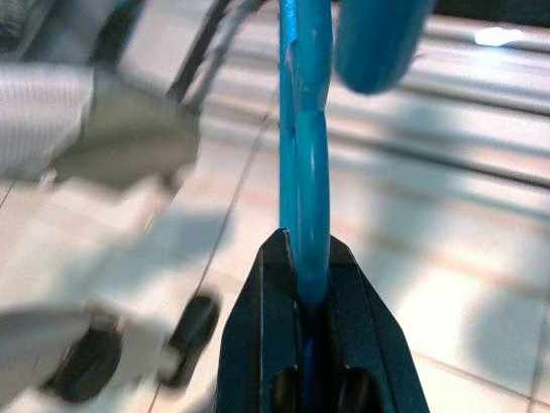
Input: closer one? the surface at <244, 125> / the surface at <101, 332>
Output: surface at <101, 332>
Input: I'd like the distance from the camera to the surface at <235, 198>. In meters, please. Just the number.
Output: 0.801
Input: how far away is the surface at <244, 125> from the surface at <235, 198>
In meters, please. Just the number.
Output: 0.154
